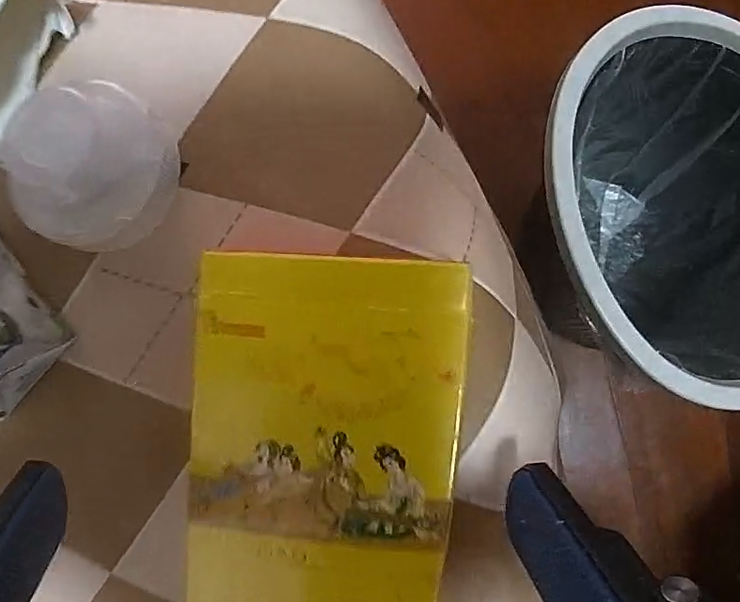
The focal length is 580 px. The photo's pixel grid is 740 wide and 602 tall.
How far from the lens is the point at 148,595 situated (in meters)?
0.121

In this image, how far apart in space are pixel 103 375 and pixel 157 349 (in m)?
0.015

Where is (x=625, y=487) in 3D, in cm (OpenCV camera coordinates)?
(26.7, 18.6, 53.4)

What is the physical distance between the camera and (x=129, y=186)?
0.113m

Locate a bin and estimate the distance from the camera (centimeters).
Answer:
(709, 204), 44.9 centimeters

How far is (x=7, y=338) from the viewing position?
98 millimetres

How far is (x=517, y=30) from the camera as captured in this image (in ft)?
1.877

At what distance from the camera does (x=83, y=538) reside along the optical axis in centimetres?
12.2

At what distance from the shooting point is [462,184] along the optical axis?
13.8 centimetres

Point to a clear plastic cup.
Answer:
(92, 168)

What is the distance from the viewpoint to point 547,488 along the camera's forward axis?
0.098m

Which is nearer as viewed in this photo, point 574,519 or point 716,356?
point 574,519

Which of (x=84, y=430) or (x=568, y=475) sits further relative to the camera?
(x=568, y=475)

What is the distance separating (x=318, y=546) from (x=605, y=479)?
51.2 centimetres

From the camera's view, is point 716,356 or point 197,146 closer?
point 197,146

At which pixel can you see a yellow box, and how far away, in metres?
[322,467], 0.109 metres

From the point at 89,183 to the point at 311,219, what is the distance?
0.157ft

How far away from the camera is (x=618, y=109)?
0.386m

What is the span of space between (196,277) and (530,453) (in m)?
0.085

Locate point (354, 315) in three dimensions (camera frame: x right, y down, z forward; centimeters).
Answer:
(-0.3, 0.3, 11.1)
